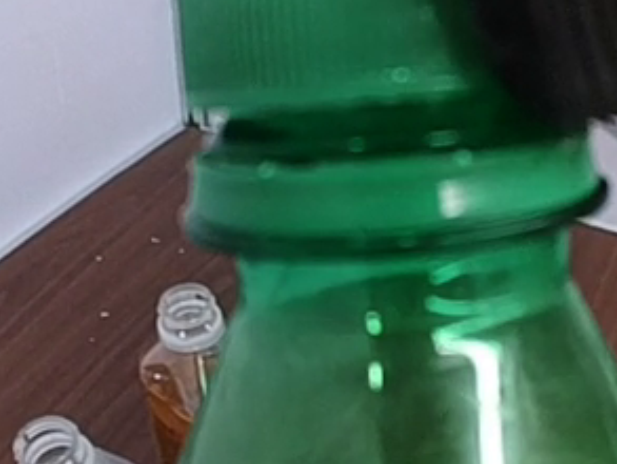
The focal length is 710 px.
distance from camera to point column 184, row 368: 0.329 meters
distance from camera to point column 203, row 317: 0.328 meters
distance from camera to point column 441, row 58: 0.053 meters
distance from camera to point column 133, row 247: 0.686 meters
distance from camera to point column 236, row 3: 0.056 meters
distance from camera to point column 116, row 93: 0.818 meters
